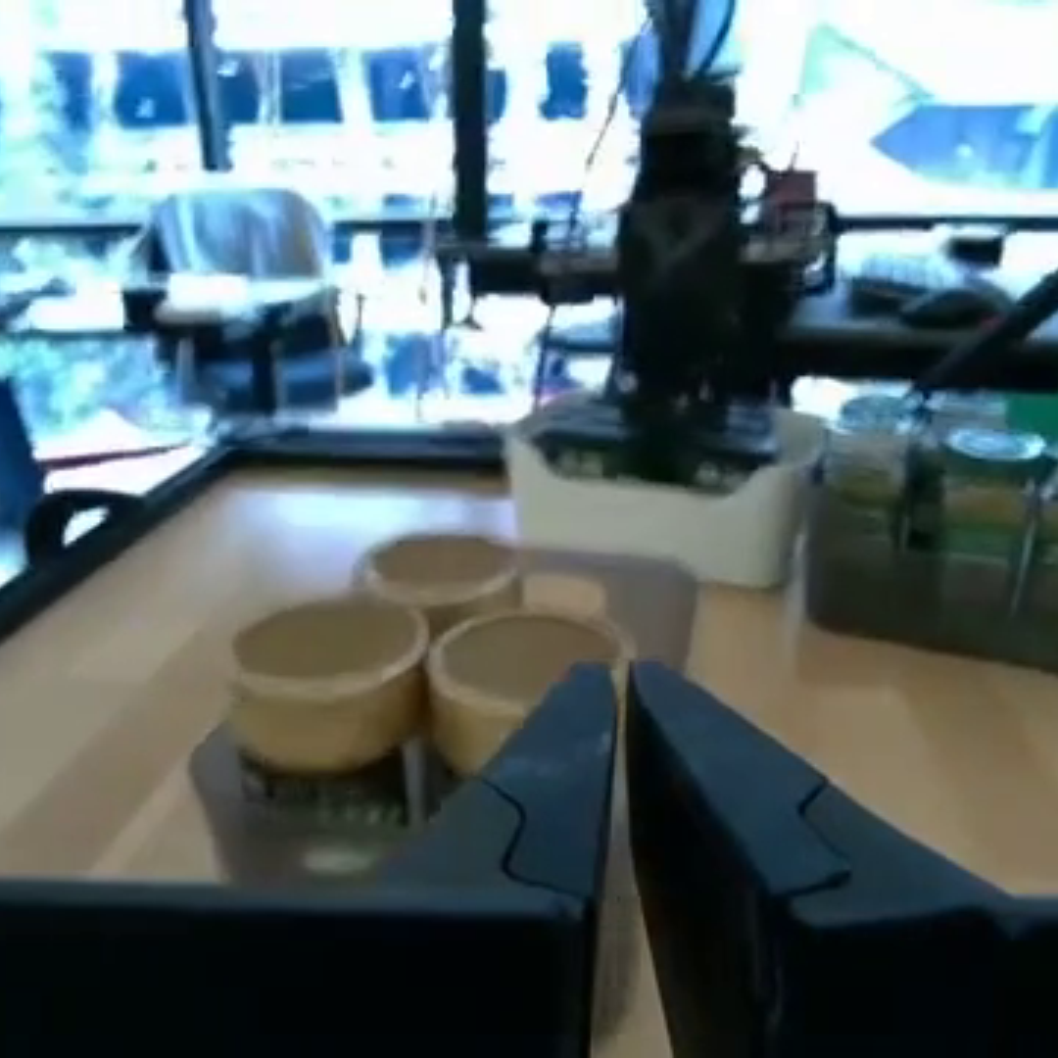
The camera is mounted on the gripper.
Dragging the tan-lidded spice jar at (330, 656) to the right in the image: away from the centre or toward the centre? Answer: toward the centre
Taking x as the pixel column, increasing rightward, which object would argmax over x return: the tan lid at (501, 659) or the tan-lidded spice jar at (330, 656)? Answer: the tan lid
